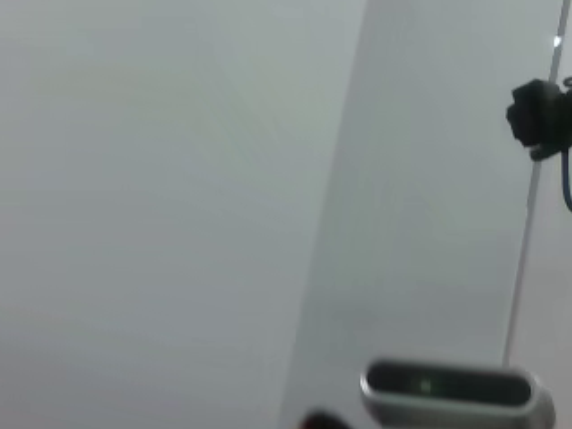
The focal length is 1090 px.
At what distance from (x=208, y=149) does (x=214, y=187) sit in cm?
3.1

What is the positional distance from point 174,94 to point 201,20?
68 millimetres

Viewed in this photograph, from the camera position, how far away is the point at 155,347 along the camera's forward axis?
0.845m

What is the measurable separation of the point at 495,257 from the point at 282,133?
670mm

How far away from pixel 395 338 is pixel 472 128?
0.307m

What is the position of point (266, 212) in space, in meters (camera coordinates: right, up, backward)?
(-0.016, 0.001, -0.876)

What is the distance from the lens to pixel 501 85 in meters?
1.536

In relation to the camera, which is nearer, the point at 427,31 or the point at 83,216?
the point at 83,216

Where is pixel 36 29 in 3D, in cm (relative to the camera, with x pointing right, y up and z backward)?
(-20.4, 15.2, -87.5)

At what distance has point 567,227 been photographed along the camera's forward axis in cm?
147.4

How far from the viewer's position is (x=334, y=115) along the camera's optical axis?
2.953 ft

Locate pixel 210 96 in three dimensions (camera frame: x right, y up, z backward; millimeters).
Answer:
(-61, 97, -888)

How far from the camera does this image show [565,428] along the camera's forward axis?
1.418 meters

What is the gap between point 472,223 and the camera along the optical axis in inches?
58.79

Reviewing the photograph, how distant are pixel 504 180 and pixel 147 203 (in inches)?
29.91

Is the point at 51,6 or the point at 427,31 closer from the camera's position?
the point at 51,6

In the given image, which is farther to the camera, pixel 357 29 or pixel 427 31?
pixel 427 31

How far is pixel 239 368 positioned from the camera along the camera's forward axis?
0.851m

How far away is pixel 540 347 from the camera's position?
1.434 meters

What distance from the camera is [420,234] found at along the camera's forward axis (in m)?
1.480

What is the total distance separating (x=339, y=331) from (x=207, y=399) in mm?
606
